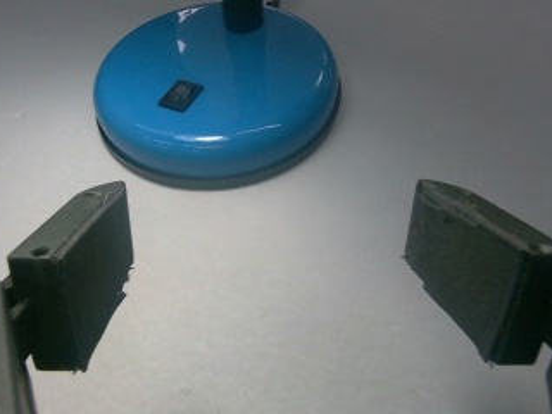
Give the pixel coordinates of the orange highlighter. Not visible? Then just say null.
null
Locate a black rocker switch and estimate the distance from the camera (cm). Not visible? Then just say null.
(181, 95), 18.6 centimetres
The point at (457, 387) is how far from the camera?
13.7 centimetres
Looking at this photo, what's the depth of the point at (337, 351)?
14.2 centimetres
